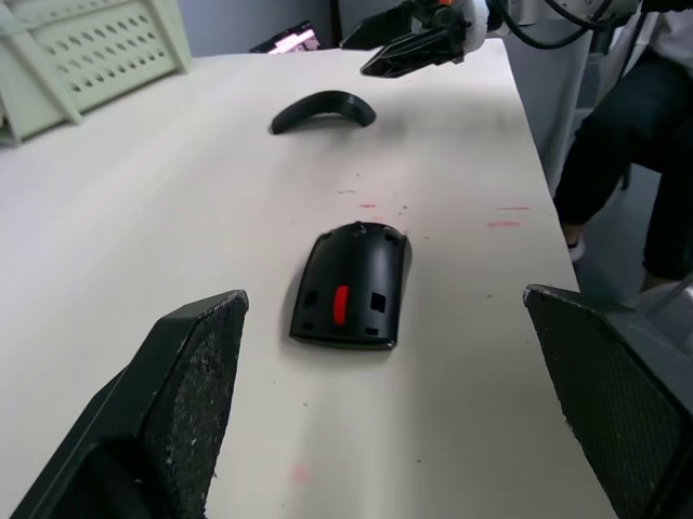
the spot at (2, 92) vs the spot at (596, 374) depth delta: 42.3 centimetres
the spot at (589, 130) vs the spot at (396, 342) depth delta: 69.5 centimetres
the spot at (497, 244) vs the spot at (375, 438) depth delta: 9.1 centimetres
